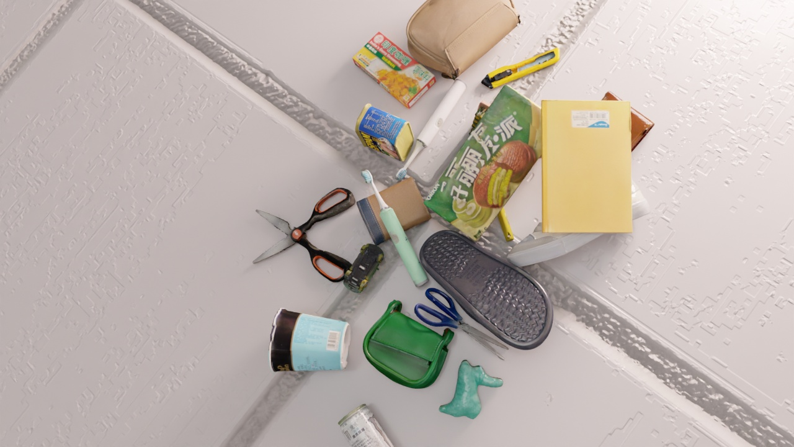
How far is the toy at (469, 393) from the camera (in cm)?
91.9
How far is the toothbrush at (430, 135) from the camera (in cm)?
105.2
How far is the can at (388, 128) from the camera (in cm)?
102.8
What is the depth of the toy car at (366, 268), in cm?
100.4
